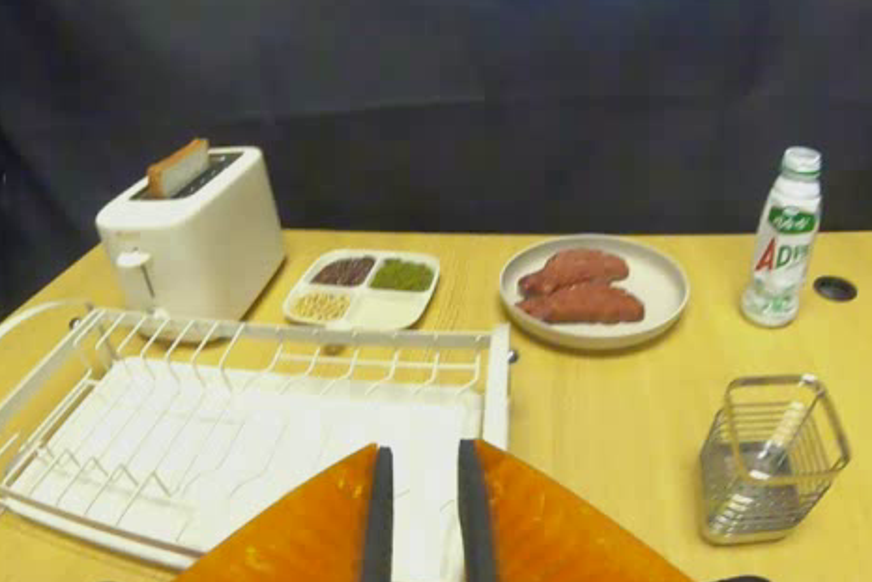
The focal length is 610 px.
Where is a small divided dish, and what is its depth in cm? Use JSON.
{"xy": [363, 289], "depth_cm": 66.7}
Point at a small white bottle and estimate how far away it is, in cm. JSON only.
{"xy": [784, 236], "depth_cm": 51.0}
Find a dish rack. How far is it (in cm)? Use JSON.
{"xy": [223, 429], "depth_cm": 45.5}
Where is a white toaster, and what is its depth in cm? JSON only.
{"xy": [191, 236], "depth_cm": 56.7}
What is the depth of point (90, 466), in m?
0.402
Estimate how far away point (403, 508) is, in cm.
37.2
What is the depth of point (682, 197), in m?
0.813
